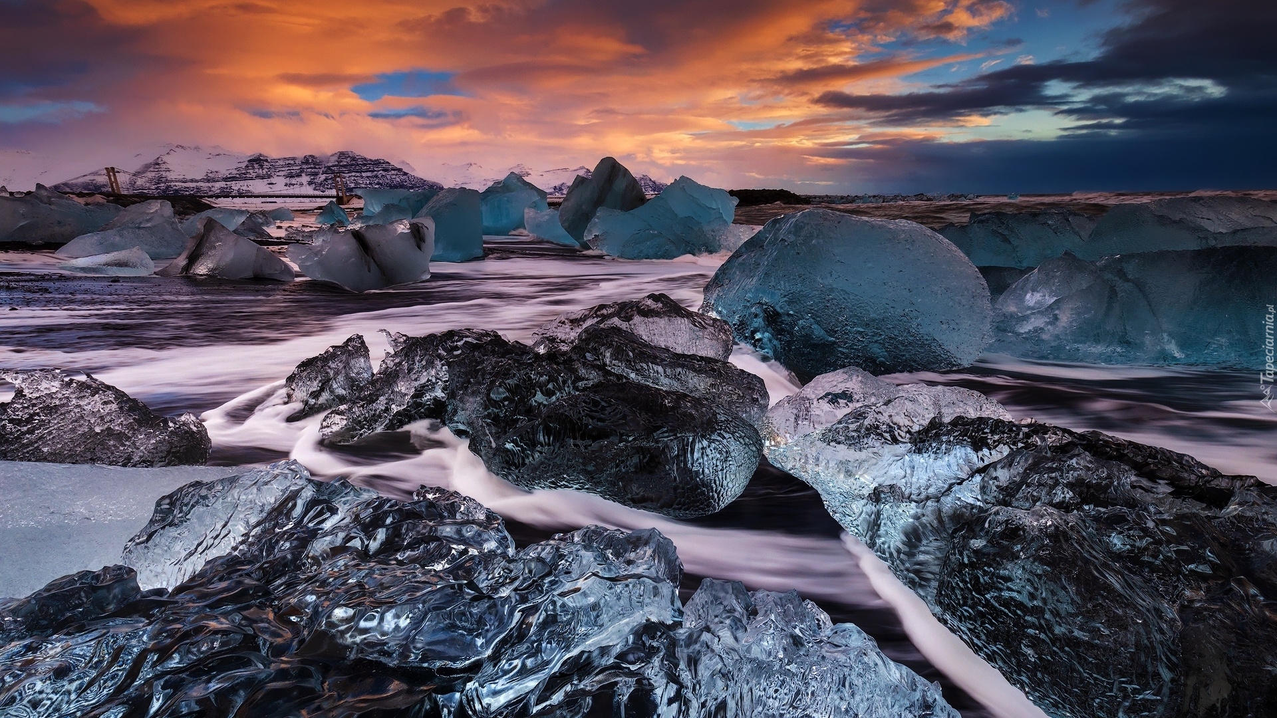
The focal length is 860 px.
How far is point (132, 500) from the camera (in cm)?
198.7
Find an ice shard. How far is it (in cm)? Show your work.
Pixel: (852, 296)
Edges: (711, 281), (990, 312)
Apparent span = √((990 - 711)² + (312 - 281)²) = 281 px
Actual span ≈ 120.0 cm
Distance = focal length × actual span / apparent span = 860 × 120.0 / 281 = 367.3 cm
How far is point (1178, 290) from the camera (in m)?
3.85
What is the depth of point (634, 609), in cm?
145.8
